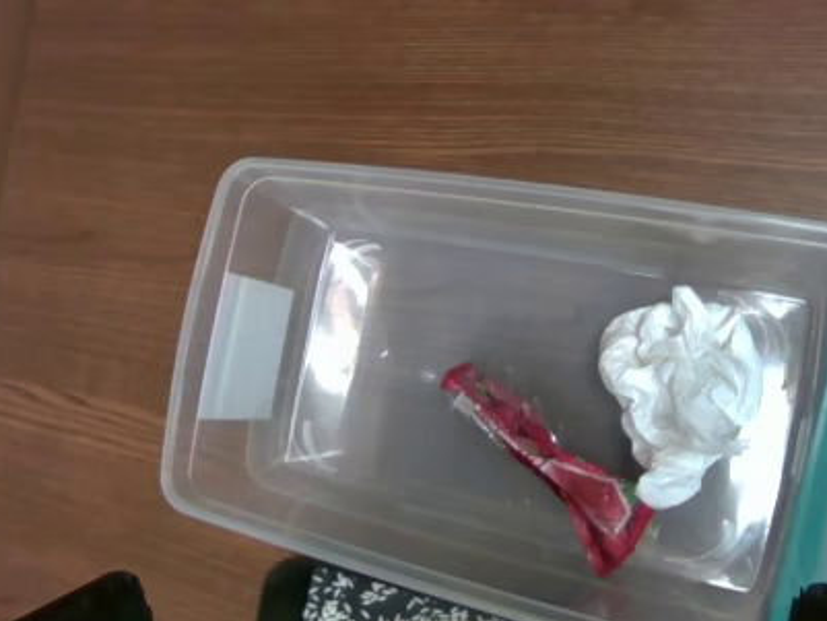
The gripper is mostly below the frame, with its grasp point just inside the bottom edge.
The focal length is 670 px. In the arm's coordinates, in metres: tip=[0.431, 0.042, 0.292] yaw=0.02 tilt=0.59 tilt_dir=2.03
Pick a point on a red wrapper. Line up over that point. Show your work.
Red wrapper: pixel (609, 516)
Spot straight below the gripper: (609, 474)
Offset right in the image: about 0.000 m
Offset up in the image: about -0.023 m
Image right, in the arm's axes = (cos(yaw), sin(yaw)) = (cos(0.02), sin(0.02)) = (1.000, 0.020)
Image up, in the arm's axes = (-sin(yaw), cos(yaw)) = (-0.020, 1.000)
Move = offset right * image right + offset up * image up = 0.000 * (1.000, 0.020) + (-0.023) * (-0.020, 1.000) = (0.000, -0.023) m
New position = tip + move = (0.431, 0.042) + (0.000, -0.023) = (0.431, 0.019) m
Distance to move = sqrt(0.000^2 + (-0.023)^2) = 0.023 m
Lined up before moving (within 0.02 m)? 0.023 >= 0.02, so no
